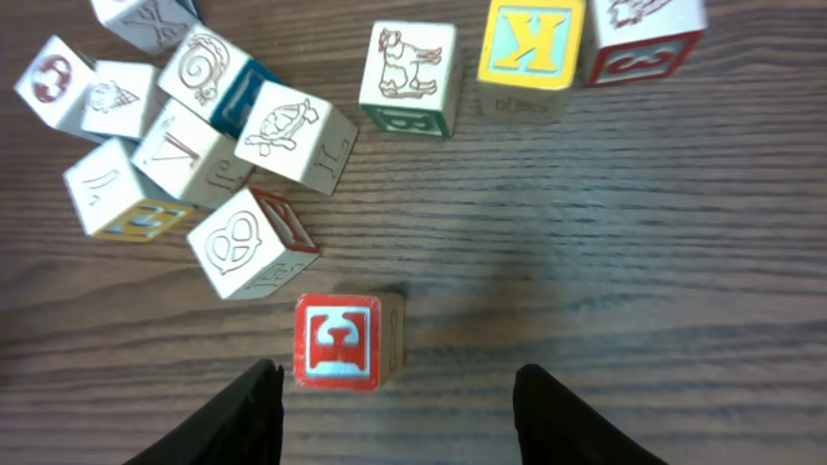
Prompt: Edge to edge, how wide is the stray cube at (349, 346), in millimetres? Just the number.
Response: 38

